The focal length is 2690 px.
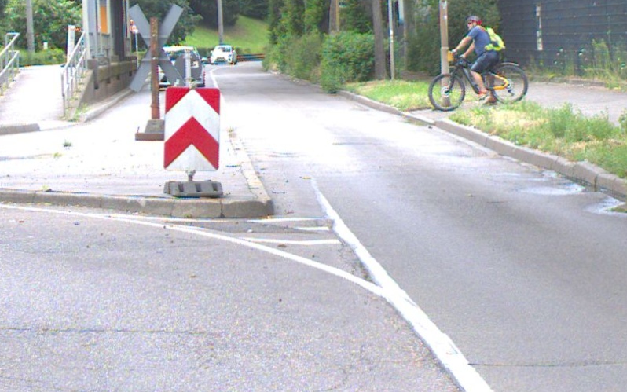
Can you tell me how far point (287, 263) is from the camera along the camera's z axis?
18781 millimetres

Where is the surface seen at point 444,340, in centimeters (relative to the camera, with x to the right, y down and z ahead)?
(68, 74, 1404)

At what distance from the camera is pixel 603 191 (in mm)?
28329

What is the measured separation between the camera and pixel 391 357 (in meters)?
13.2

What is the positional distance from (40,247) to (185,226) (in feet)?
8.54

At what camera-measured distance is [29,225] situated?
2245cm

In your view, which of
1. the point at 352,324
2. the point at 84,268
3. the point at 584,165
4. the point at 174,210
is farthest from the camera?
the point at 584,165

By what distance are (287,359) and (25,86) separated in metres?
44.8

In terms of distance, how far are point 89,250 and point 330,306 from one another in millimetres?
4565

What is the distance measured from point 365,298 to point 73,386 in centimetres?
458

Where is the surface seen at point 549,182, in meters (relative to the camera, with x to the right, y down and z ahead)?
(2.61, -0.15, 29.90)

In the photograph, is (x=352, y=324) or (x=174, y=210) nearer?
(x=352, y=324)

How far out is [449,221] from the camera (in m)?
23.8

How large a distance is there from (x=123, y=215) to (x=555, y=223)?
3.79 m

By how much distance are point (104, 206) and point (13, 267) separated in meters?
6.00

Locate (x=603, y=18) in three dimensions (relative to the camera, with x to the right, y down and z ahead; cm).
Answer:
(672, -410, 6255)

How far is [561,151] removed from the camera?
34.9 metres

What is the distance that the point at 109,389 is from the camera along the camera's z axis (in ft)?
39.1

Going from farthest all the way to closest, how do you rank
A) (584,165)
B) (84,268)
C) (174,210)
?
(584,165) > (174,210) > (84,268)

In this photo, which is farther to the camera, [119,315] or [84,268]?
[84,268]

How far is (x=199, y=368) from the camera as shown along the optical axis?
1264cm

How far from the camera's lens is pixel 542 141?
121ft
